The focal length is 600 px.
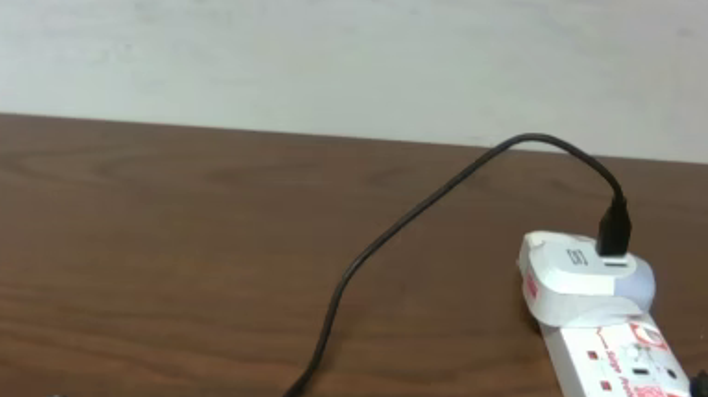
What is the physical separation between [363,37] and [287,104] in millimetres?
101

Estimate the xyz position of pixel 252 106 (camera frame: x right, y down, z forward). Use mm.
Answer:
(-102, -93, 614)

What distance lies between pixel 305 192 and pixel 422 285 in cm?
15.1

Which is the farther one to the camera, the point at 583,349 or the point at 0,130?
the point at 0,130

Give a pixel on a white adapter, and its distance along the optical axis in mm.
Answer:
[585, 272], 328 mm

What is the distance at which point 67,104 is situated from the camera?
24.36 inches

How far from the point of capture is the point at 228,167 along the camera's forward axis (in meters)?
0.54

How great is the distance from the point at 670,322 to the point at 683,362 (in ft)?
0.12

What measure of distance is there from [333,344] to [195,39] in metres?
0.36

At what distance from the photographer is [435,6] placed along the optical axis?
1.843 feet

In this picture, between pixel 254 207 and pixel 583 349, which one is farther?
pixel 254 207

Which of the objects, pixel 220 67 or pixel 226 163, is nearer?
pixel 226 163

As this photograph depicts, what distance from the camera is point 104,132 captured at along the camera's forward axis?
599mm

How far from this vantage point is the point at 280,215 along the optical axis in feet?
1.56

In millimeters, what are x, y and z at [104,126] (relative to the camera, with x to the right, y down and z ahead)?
(-249, -72, 608)

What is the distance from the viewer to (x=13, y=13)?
580 millimetres

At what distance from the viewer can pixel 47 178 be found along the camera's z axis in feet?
1.67

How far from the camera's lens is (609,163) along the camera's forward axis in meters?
0.59
